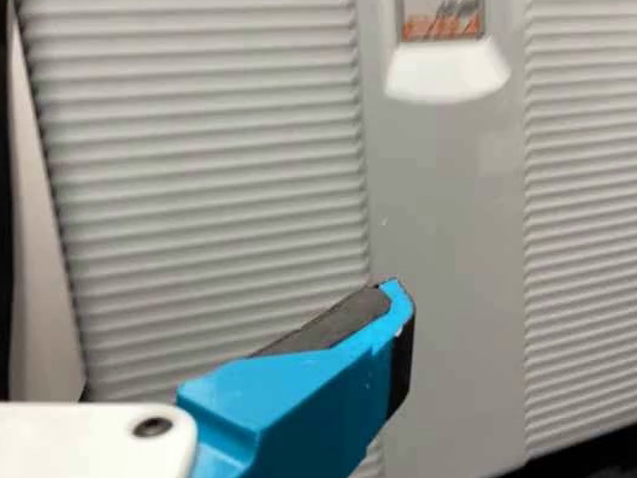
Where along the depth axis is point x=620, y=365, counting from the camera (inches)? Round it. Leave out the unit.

12

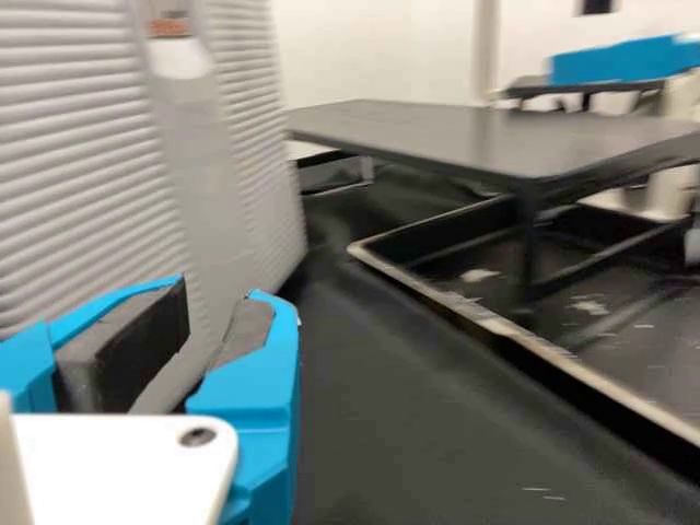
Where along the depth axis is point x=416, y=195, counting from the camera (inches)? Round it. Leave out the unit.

31

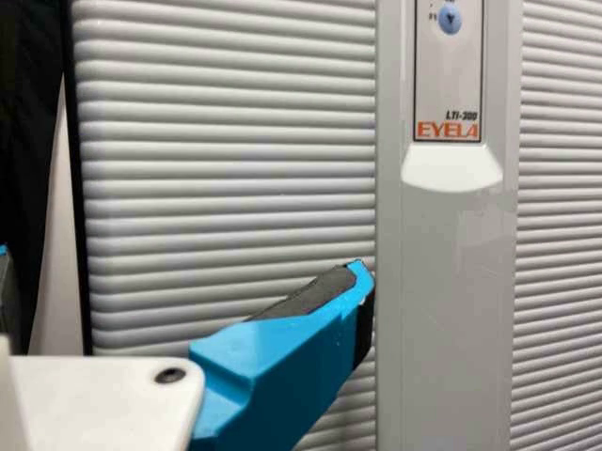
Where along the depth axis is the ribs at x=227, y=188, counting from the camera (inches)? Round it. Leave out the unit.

7

